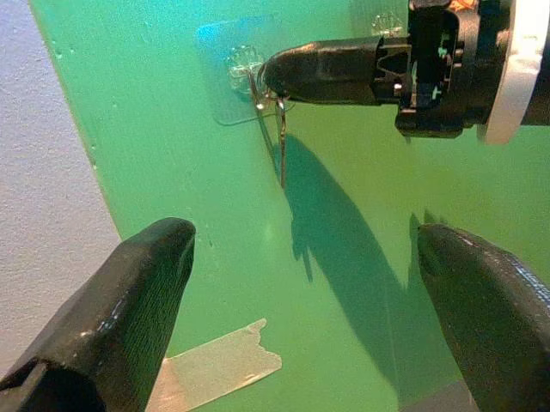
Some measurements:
(1) Using depth, how far is the spot at pixel <525, 87> from the spot at pixel <289, 35>? A rough figure will do.
Solution: 13 cm
(2) Using depth, how far is the spot at pixel <228, 306> from the spot at pixel <306, 213>? A rough figure will do.
Solution: 8 cm
(3) Using depth, how far is the spot at pixel <267, 170> from the spot at pixel <55, 33>? A rough figure will do.
Solution: 13 cm
(4) Compared with the spot at pixel <278, 31>, is the spot at pixel <306, 213> farther from the camera?
Solution: yes
